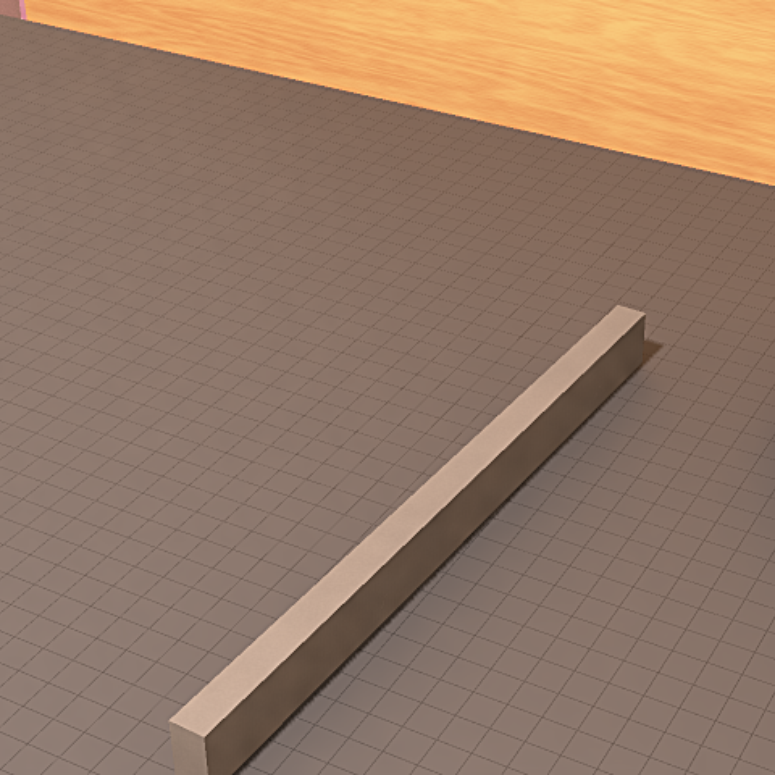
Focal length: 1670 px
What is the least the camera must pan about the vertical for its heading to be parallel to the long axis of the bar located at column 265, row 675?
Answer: approx. 34°
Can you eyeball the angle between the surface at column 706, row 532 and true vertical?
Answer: approx. 90°
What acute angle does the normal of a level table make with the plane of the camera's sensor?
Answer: approx. 32°
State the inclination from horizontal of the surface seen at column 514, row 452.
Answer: approx. 89°
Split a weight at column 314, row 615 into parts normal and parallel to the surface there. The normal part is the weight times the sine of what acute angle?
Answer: approx. 89°
